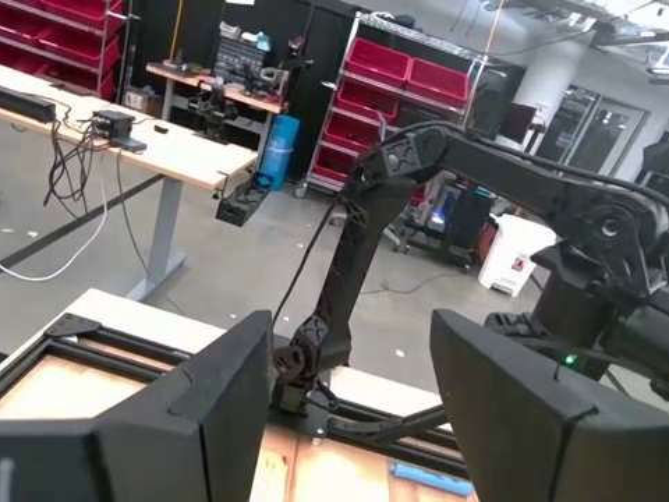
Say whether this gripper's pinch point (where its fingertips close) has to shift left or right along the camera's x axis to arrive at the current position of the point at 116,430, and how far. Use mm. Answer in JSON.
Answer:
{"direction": "left", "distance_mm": 24}

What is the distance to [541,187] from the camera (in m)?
0.412

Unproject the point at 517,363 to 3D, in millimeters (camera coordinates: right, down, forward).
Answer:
(31, 19, 78)

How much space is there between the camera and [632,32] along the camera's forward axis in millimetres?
4863

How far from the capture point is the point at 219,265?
291.0 centimetres

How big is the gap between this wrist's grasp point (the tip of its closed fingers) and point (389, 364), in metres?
2.524

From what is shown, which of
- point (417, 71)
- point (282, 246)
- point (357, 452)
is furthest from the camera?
point (417, 71)

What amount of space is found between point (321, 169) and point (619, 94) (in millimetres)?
3371

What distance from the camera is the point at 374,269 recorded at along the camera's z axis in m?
3.653

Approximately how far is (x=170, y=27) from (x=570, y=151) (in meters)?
4.594

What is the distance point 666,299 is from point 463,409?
0.361 meters

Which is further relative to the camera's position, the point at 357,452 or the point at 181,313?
the point at 181,313

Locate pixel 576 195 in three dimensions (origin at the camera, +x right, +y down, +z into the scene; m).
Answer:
(0.205, -0.047, 0.391)

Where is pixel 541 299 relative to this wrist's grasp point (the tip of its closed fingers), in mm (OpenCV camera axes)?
(185, 24, 314)

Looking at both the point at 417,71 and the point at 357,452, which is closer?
the point at 357,452

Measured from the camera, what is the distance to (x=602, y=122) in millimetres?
5120

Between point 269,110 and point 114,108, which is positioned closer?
point 114,108

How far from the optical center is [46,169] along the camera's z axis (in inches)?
129.37

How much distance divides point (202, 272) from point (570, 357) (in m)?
2.583

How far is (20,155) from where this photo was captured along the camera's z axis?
3.347 m

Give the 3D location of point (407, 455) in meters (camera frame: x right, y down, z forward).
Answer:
(0.111, 0.312, 0.688)

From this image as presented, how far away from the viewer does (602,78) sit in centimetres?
502.5

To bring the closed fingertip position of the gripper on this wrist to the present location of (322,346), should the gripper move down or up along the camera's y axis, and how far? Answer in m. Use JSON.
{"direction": "down", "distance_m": 0.111}

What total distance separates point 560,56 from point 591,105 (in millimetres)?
641

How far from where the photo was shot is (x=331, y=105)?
15.160 ft

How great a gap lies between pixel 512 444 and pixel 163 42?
543.1 centimetres

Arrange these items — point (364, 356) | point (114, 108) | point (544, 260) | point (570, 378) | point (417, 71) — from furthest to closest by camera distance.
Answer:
point (417, 71) > point (364, 356) > point (114, 108) > point (544, 260) > point (570, 378)
